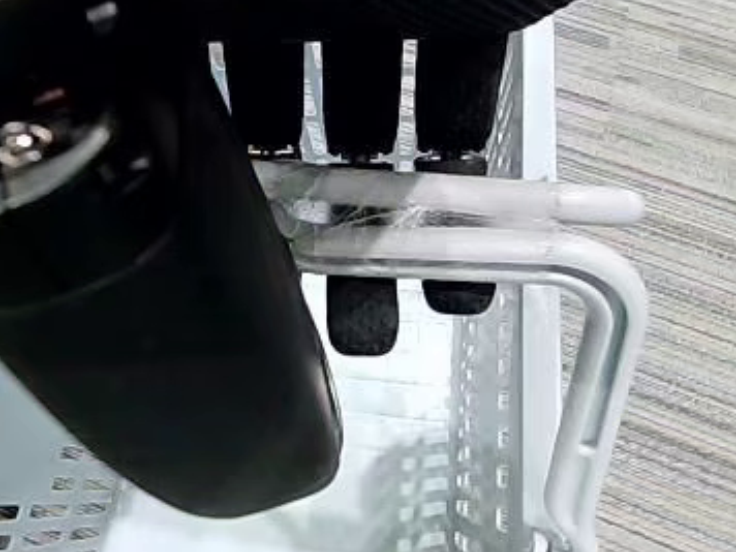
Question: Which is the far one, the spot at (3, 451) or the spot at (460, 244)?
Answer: the spot at (3, 451)

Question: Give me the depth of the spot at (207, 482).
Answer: 0.086 m

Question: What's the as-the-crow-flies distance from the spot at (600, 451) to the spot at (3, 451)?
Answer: 0.259 m

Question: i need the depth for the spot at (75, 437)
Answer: 0.076 m

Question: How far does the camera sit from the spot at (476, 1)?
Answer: 0.065 m

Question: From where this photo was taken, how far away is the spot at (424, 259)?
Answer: 0.094 m

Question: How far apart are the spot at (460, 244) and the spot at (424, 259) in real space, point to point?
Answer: 0.006 m

